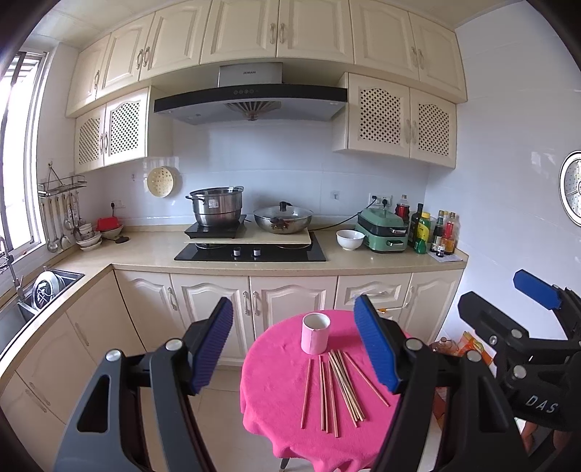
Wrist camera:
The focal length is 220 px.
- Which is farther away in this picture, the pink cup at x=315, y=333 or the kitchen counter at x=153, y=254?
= kitchen counter
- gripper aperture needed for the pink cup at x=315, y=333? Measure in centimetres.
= 8.1
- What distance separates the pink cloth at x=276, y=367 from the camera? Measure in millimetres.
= 575
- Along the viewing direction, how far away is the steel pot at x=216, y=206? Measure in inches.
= 42.4
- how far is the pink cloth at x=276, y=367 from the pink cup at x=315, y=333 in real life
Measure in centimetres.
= 15.3
